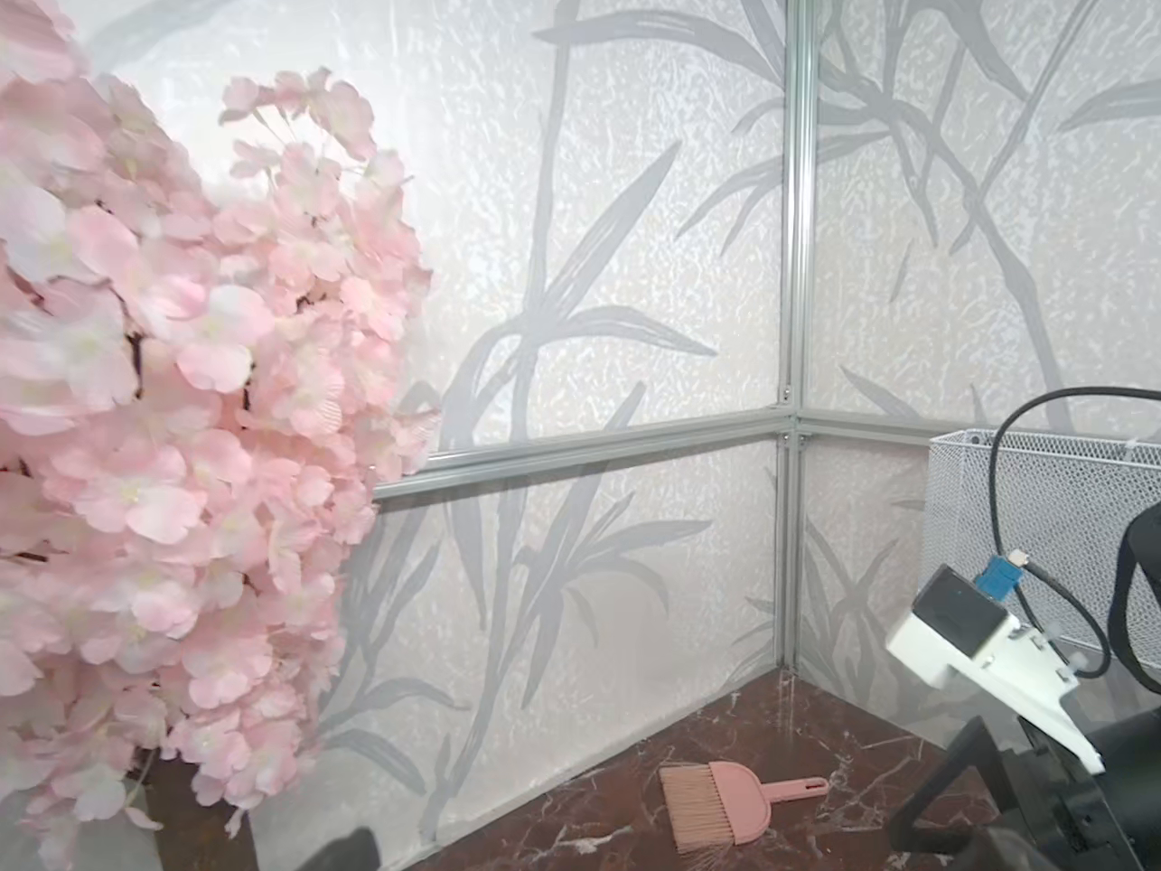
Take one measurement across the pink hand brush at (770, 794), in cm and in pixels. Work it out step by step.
Actual span ~ 19.5 cm
Endpoints: (669, 810), (829, 786)
Span in the image = sqrt((829 - 669)**2 + (810 - 786)**2) = 162 px
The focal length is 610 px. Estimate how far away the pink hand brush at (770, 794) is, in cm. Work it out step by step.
Depth = focal length * actual span / span in the image = 610 * 19.5 / 162 = 73.4 cm
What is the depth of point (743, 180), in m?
0.831
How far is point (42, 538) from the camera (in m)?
0.246
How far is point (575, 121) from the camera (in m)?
0.665
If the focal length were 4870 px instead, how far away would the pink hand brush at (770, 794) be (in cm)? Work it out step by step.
Depth = focal length * actual span / span in the image = 4870 * 19.5 / 162 = 586.2 cm
